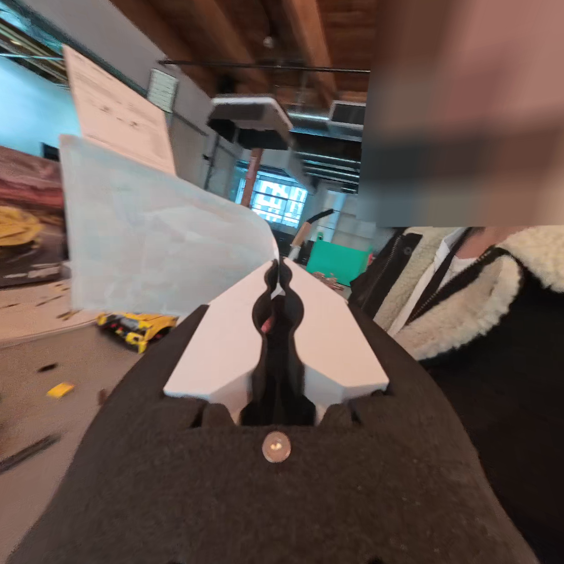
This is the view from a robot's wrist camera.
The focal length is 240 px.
farthest of the Lego box at column 27, row 228 and the white sticker sheet at column 152, row 238: The Lego box.
distant one of the fleece-lined black jacket at column 457, row 305, the partly built yellow Lego car at column 137, row 326: The partly built yellow Lego car.
farther object (the spot at pixel column 13, row 26 | the spot at pixel column 108, row 152): The spot at pixel column 13, row 26.
distant one of the spot at pixel column 208, row 17, the spot at pixel column 199, row 191: The spot at pixel column 208, row 17.
the spot at pixel column 322, row 128 camera range: 369.1 cm.
